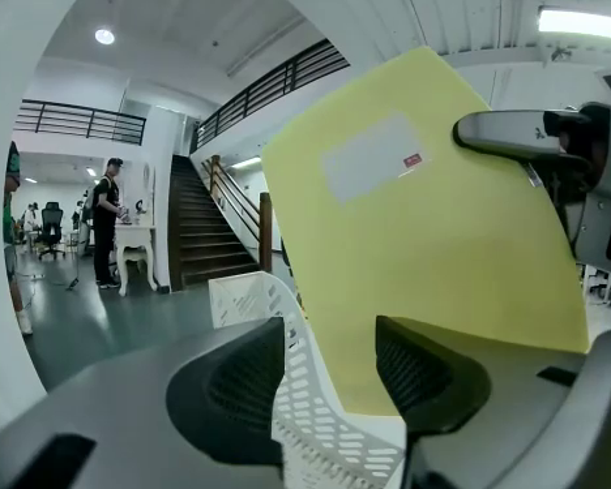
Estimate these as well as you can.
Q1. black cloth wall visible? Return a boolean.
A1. false

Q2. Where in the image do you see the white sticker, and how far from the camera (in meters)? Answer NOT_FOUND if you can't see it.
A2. (368,159), 0.15 m

